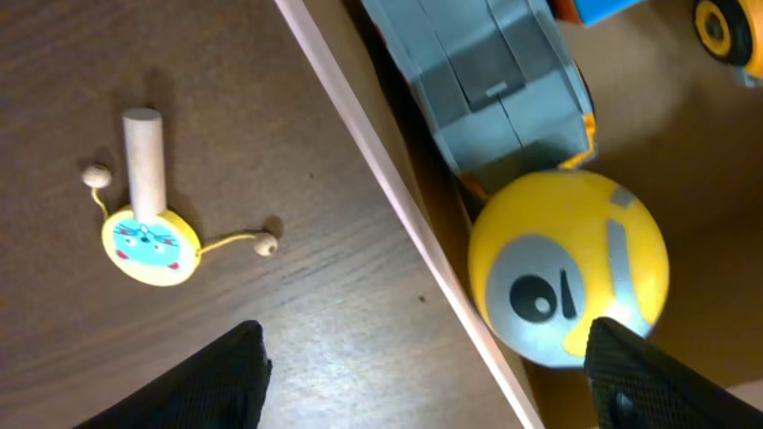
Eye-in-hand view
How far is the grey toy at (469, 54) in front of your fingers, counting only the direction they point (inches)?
2.6 in
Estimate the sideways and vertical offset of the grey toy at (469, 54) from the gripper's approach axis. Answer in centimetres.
1.3 cm right; 5.0 cm up
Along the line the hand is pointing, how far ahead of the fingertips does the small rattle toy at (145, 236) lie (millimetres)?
125 mm
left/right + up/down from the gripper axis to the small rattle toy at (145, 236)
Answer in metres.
0.151 m left; 0.054 m down
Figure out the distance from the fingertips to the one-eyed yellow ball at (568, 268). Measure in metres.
0.044 m
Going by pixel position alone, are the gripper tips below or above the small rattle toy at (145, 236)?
below
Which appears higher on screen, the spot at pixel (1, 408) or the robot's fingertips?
the robot's fingertips
